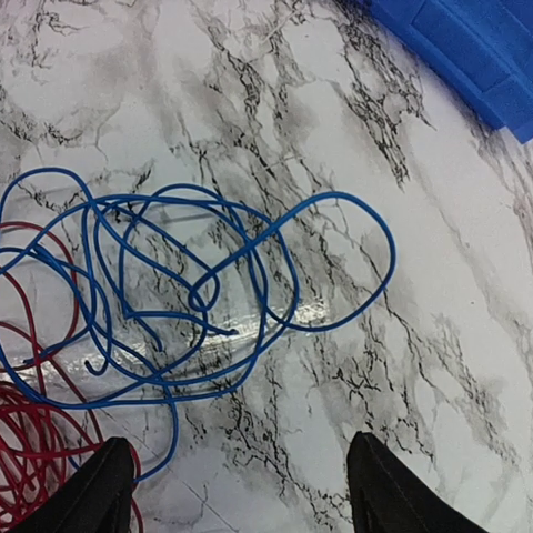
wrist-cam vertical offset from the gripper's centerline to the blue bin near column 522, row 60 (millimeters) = up: 147
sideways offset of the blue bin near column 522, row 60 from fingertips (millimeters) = right: 266
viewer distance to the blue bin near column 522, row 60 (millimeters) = 255
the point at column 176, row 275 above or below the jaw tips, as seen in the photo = above
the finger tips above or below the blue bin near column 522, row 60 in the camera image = below
